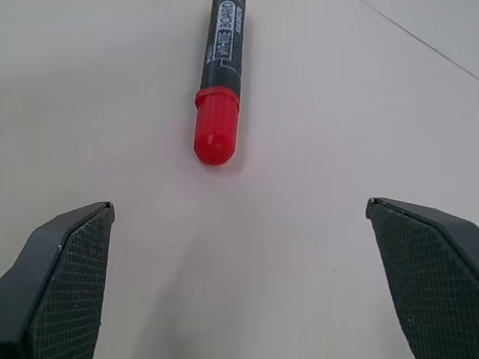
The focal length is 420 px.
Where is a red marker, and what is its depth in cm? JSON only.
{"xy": [217, 101], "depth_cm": 16.7}
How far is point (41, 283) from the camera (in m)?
0.064
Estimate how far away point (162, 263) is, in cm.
13.2
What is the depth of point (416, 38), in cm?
27.0
